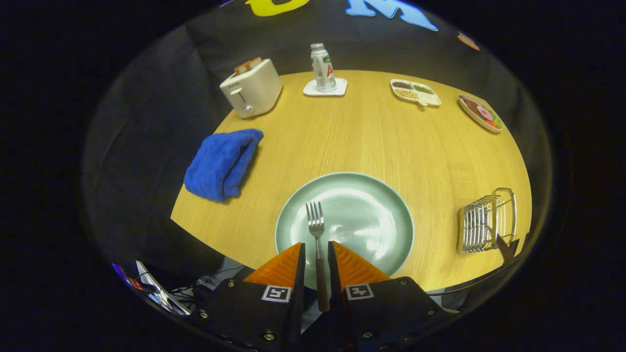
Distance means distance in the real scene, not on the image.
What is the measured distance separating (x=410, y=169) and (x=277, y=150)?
0.271 metres

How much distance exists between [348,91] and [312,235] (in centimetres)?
44.0

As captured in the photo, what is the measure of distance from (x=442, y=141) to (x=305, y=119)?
33.1cm

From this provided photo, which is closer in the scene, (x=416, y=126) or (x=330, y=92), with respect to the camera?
(x=416, y=126)

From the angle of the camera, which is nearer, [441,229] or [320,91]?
[441,229]

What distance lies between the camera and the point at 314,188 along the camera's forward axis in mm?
248

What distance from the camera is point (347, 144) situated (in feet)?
0.984

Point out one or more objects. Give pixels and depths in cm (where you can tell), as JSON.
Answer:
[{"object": "brown handle", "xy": [503, 248]}, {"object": "white coaster", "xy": [338, 89], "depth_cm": 39.0}, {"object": "toaster", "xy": [252, 88], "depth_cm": 28.8}, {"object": "divided tray", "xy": [415, 93], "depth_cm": 32.2}, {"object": "wire holder", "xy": [486, 221]}, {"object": "wooden bench", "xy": [371, 142], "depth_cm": 29.2}]

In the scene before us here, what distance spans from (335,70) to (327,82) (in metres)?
0.236

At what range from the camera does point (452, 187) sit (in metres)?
0.209

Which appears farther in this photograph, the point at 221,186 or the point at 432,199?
the point at 221,186

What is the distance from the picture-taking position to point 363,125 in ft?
1.037

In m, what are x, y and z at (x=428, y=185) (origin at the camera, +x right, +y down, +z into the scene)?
(0.194, 0.014, 0.225)

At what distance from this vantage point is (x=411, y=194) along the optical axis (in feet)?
0.743

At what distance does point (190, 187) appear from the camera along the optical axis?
265 millimetres

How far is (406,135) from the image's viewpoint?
0.923ft

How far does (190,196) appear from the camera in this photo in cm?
31.0

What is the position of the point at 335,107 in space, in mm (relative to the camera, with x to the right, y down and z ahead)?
(45, -207, 364)
